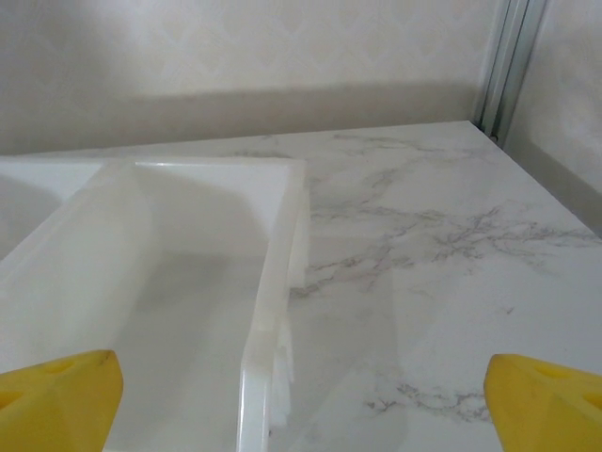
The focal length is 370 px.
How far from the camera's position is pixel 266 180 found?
23.3 centimetres

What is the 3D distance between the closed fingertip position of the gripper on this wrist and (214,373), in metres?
0.129

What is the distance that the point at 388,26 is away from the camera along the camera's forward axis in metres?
0.409

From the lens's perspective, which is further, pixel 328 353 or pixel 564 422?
pixel 328 353

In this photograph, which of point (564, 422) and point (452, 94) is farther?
point (452, 94)

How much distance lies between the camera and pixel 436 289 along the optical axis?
0.811ft

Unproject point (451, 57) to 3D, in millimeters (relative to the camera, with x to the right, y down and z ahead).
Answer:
(180, -204, 438)

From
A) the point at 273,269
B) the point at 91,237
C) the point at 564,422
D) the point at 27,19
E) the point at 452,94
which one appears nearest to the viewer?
the point at 564,422

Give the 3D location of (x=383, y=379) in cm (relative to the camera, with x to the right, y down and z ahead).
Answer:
(4.4, 8.1, 19.9)

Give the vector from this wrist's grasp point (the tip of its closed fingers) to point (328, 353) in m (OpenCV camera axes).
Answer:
(0.015, 0.035, 0.119)

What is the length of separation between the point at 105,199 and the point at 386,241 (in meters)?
0.196

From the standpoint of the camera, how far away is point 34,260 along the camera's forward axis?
16.7cm

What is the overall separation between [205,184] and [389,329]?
0.147 m

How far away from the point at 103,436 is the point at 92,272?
0.139m

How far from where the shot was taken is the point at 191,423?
184 mm

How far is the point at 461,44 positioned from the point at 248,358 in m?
0.448

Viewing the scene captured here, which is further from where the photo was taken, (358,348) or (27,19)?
(27,19)

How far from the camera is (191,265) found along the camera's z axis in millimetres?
271

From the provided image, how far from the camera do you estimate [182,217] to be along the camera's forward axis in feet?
0.847

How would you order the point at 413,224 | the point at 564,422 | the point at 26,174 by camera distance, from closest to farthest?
1. the point at 564,422
2. the point at 26,174
3. the point at 413,224

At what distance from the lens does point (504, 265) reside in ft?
0.859

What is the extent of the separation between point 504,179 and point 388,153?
117 millimetres

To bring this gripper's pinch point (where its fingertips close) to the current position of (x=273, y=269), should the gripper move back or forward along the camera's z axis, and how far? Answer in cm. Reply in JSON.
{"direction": "forward", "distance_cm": 6.6}

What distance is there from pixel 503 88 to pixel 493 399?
0.460m

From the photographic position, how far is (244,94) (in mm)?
442

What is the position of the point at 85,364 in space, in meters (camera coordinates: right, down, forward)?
(-0.047, 0.030, 0.081)

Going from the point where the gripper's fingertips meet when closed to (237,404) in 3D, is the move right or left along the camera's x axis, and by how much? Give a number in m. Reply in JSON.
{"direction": "left", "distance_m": 0.033}
